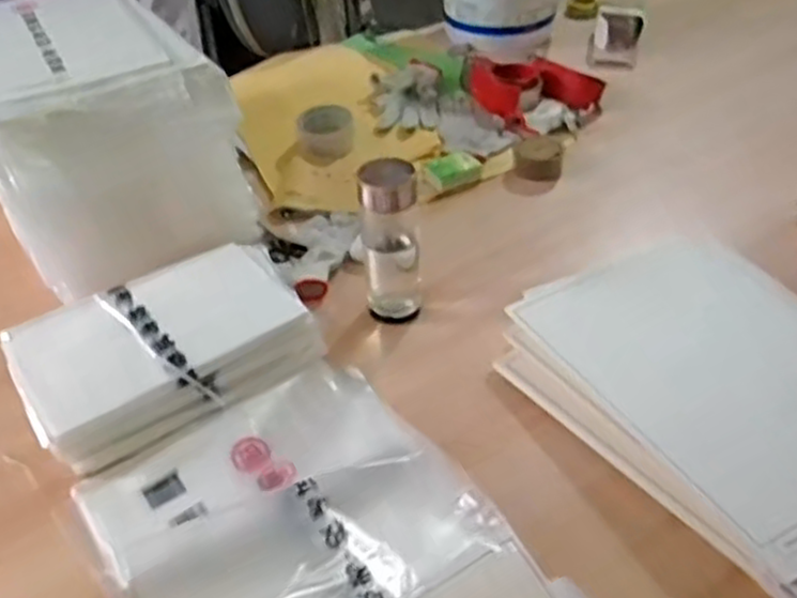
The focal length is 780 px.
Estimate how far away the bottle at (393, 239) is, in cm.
88.0
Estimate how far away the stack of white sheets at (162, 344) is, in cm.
86.3
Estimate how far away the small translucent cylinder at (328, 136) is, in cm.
121.9
